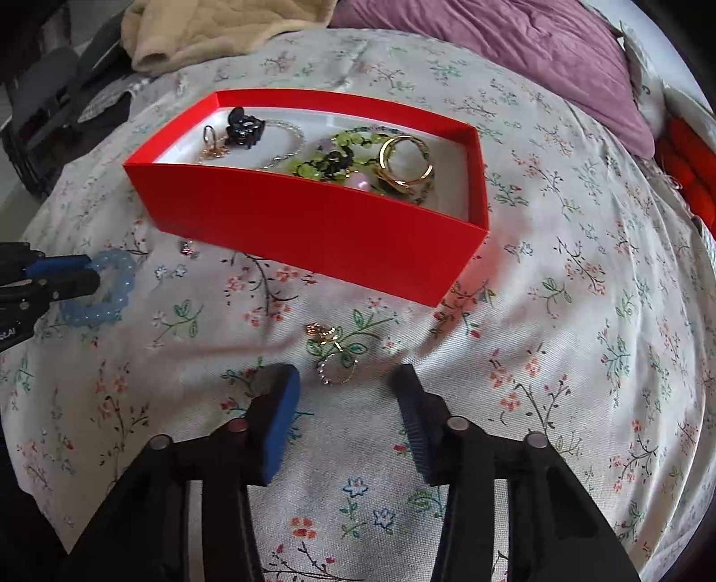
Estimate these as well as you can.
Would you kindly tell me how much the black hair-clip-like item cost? Can't tell from the photo
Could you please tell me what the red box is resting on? A floral-patterned cloth
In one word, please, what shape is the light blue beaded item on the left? Round
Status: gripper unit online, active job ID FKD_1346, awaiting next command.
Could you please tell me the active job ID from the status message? The active job ID is FKD_1346.
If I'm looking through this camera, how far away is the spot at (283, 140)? 14 centimeters
